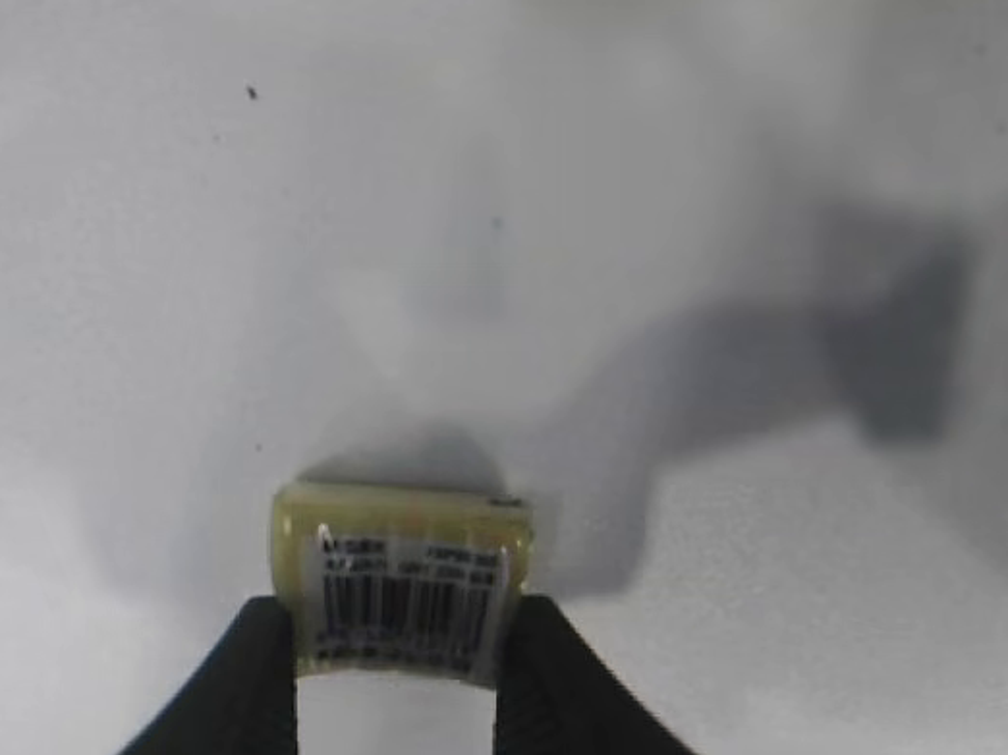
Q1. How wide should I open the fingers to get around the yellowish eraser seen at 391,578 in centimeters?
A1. about 2.9 centimetres

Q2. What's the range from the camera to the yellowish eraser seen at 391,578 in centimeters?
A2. about 11.2 centimetres

